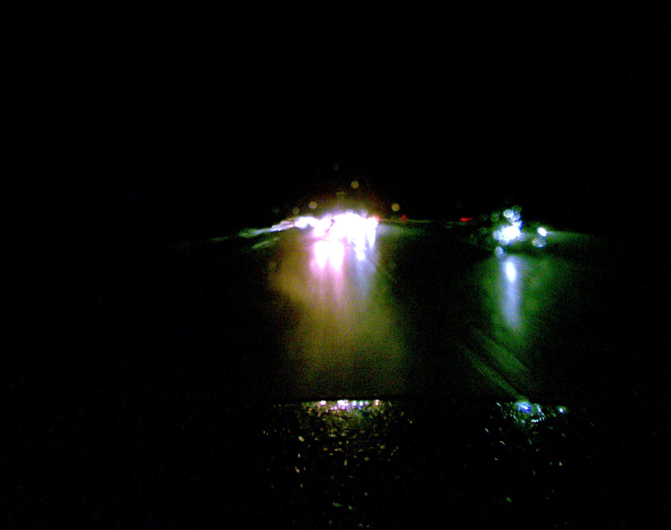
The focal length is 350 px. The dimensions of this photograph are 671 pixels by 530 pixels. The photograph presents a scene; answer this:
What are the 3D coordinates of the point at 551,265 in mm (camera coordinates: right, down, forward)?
(6397, 22, 10578)

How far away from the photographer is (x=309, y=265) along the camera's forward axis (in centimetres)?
1249

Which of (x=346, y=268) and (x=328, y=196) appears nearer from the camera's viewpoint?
(x=346, y=268)

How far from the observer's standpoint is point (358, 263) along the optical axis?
1245 centimetres

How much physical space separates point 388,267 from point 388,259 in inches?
80.3

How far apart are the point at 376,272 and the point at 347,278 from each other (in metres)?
1.31

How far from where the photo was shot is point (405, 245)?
19.3 metres

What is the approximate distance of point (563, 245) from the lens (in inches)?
637

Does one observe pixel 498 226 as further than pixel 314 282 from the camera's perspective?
Yes

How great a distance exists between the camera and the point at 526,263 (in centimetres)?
1143

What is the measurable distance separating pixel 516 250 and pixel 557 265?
4.36m

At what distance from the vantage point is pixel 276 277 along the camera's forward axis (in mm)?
10216

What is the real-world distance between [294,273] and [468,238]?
1033 cm

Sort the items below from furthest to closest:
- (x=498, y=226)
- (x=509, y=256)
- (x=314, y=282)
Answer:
(x=498, y=226)
(x=509, y=256)
(x=314, y=282)

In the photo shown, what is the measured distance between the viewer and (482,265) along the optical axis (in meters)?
11.1

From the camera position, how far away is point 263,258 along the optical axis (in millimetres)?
15240

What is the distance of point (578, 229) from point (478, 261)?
1269 centimetres

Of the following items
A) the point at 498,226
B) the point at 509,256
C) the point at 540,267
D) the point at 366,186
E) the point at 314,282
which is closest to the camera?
the point at 314,282

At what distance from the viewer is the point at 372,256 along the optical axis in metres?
14.8

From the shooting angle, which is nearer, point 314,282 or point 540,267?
point 314,282

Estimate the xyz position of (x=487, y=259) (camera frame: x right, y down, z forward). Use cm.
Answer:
(532, -19, 1245)

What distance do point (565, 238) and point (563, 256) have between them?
8.34 m

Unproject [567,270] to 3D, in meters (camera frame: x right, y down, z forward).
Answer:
(6.31, 0.15, 9.75)
